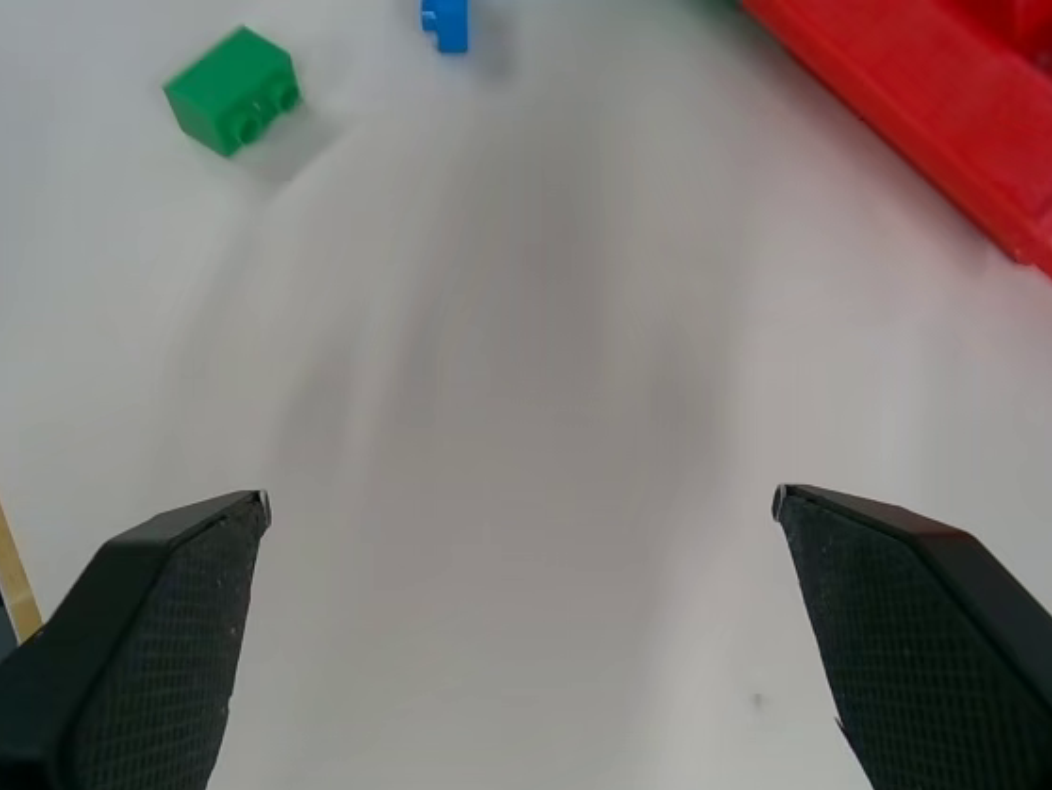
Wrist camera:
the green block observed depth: 20.2 cm
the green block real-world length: 3.6 cm
